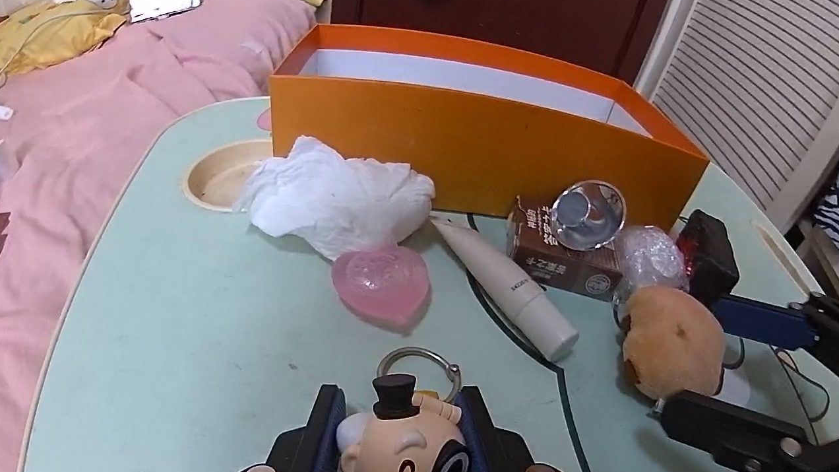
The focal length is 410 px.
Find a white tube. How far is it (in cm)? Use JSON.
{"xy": [517, 296], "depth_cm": 15.3}
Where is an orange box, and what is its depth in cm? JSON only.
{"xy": [495, 123], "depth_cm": 16.7}
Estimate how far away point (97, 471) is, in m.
0.102
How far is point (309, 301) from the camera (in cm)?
16.1
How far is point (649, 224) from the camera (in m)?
0.211
